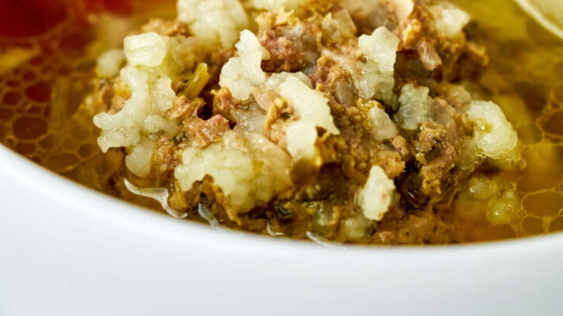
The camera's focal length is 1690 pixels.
Could you estimate how far the dumpling submerged in broth near (307, 108) is from the camera? No need to be exact. Answer: 181 mm
